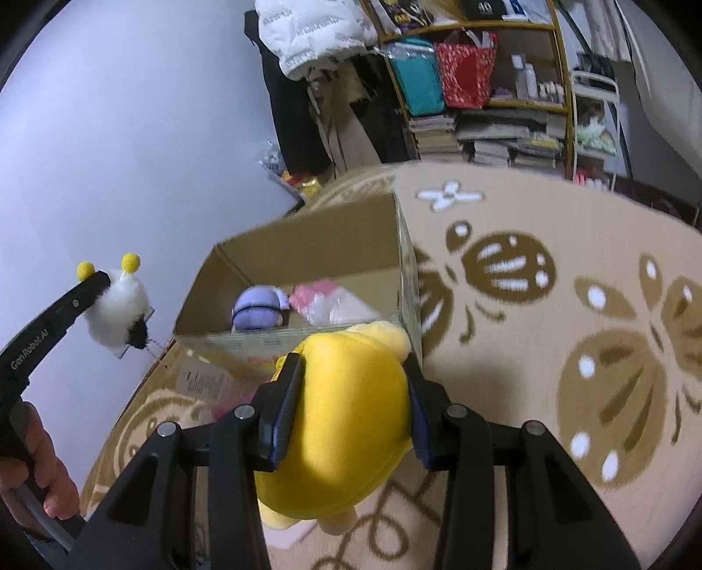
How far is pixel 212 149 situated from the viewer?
98.9cm

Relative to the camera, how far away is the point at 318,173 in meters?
1.152

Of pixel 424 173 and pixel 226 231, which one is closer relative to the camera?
pixel 424 173

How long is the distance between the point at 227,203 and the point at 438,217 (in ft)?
3.587

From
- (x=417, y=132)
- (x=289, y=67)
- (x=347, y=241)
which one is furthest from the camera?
(x=417, y=132)

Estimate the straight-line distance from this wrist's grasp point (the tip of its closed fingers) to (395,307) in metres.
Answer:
0.186

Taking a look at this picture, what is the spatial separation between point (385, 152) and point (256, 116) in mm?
660

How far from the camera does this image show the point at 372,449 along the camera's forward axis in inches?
3.18

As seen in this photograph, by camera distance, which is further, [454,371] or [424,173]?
[424,173]

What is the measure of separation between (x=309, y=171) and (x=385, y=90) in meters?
0.536

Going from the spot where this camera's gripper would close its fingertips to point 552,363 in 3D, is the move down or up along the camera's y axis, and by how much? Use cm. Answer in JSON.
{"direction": "down", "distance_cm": 3.4}

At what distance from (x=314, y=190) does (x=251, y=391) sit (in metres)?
1.103

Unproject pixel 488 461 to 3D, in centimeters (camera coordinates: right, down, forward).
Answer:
(3.6, 4.5, 5.4)

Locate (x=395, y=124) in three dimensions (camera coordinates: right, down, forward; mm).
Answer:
(202, -746, 1037)

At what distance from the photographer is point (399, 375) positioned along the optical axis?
98 millimetres

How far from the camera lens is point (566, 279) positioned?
0.244 meters

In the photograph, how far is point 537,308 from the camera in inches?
9.53

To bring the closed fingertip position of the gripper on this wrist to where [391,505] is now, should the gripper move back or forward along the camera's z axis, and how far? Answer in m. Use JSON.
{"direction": "forward", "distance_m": 0.052}

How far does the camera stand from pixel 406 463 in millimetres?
204

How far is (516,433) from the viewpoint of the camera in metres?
0.067

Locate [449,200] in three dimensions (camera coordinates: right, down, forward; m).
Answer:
(0.161, -0.148, 0.403)

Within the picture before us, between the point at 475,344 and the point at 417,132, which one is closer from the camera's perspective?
the point at 475,344

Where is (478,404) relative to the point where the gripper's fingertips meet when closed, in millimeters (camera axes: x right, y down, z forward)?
(117, 68, 85)

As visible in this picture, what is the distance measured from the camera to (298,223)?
0.300 m

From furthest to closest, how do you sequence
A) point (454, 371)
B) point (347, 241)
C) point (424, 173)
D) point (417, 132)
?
point (417, 132) > point (424, 173) > point (347, 241) > point (454, 371)

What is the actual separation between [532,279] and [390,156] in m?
1.100

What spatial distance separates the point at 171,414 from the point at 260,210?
44.75 inches
